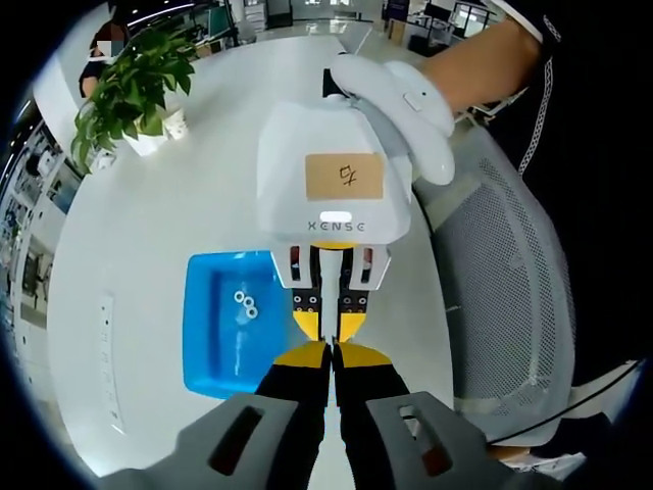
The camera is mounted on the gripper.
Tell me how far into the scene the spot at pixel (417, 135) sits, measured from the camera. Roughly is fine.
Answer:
Somewhere near 6 centimeters.
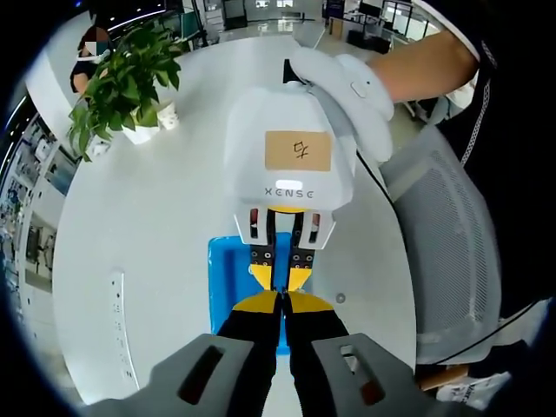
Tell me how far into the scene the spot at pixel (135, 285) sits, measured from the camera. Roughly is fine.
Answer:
Somewhere near 26 centimeters.
